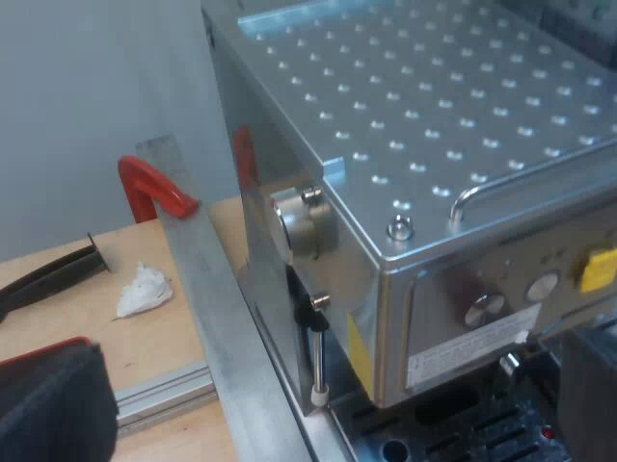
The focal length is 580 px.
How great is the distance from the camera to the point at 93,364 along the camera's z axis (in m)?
0.11

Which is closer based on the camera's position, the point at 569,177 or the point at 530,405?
the point at 569,177

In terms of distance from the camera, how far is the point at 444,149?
24.4 cm

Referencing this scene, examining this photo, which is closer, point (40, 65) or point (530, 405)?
point (530, 405)

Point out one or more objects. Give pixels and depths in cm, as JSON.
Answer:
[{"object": "metal rail", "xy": [207, 308], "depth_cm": 54.8}, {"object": "black bar", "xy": [48, 274], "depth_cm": 62.4}, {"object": "yellow button", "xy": [598, 269], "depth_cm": 26.0}, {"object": "thin steam wand", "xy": [315, 356], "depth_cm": 40.5}, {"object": "red clamp", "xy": [154, 188], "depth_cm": 65.5}, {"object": "wooden table", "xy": [164, 337], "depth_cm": 58.6}]

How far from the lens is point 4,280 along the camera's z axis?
2.117 feet

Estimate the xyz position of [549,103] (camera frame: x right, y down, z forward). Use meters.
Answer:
(0.104, -0.064, 0.262)

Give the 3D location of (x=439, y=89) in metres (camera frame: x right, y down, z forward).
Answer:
(0.058, -0.074, 0.277)

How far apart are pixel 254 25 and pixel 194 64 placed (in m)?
0.40

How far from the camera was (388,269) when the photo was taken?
0.21 metres

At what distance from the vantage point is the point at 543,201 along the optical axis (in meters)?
0.22

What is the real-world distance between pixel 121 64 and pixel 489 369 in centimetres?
51.7

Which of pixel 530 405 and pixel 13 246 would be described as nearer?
pixel 530 405

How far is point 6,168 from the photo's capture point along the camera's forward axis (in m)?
0.69

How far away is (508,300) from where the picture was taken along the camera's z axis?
25.5cm

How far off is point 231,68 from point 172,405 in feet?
1.00

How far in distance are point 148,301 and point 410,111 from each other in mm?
413

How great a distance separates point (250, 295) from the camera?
554mm
